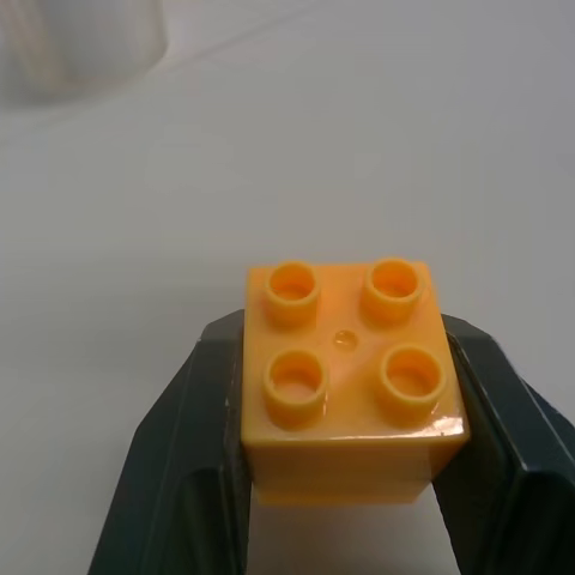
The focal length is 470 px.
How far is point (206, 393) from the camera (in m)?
0.067
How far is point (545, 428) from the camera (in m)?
0.061
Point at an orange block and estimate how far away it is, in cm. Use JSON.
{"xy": [353, 418], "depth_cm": 6.7}
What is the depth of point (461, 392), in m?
0.070
